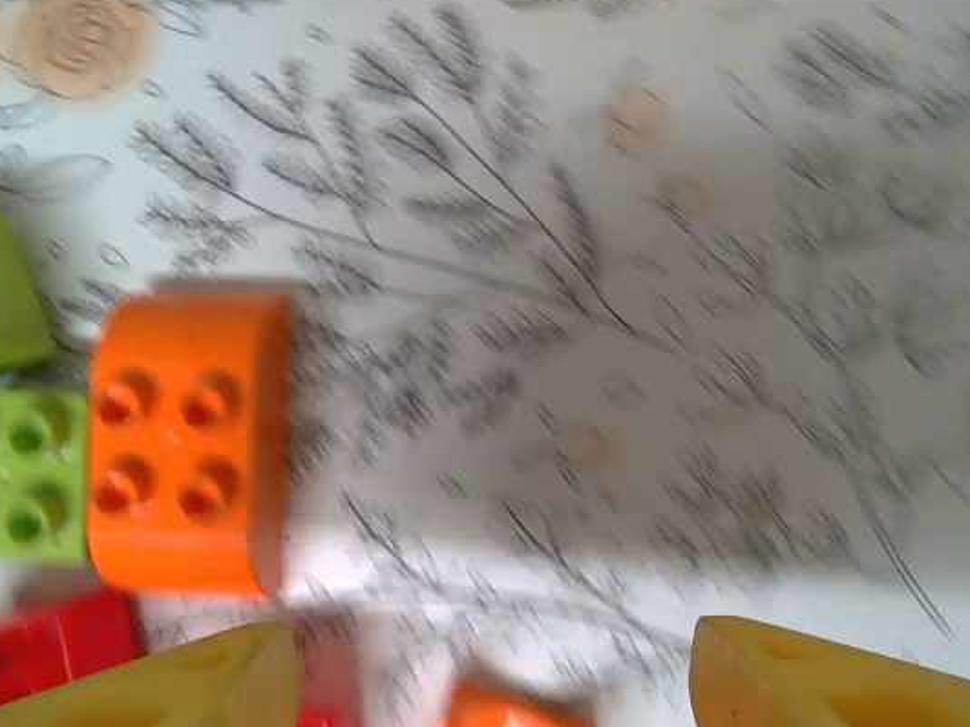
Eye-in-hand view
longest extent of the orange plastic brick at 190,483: 57mm
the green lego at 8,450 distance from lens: 130mm
